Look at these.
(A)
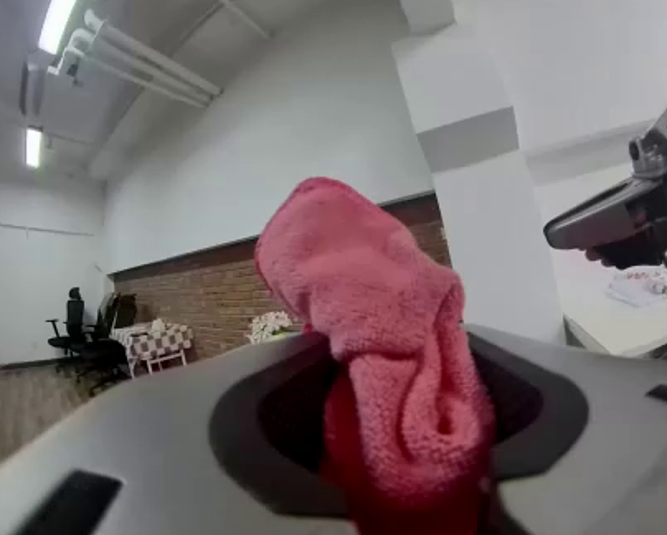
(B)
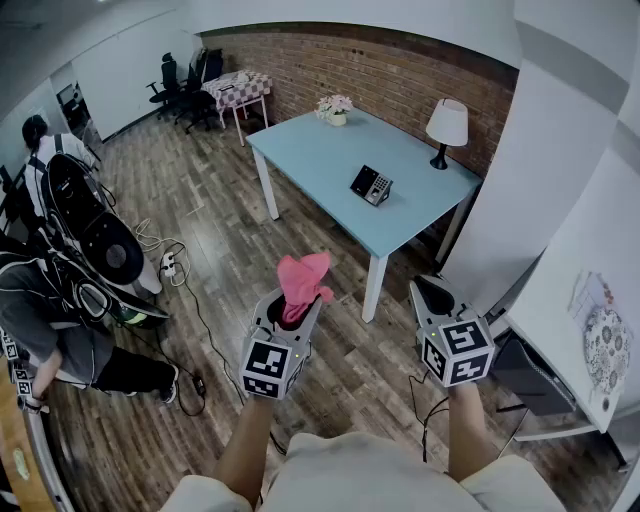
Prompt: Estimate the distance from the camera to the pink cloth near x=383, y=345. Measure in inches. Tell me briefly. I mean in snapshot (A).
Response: 3.0 inches.

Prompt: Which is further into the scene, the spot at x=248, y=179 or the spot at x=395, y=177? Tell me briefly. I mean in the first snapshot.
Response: The more distant is the spot at x=248, y=179.

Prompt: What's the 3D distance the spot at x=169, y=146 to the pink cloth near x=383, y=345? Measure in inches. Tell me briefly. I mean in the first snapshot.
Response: Looks like 116.8 inches.

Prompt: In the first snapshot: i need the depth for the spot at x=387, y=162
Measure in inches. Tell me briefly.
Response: It's about 43.5 inches away.

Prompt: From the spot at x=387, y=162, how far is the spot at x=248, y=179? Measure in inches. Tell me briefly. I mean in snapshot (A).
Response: Roughly 38.0 inches.

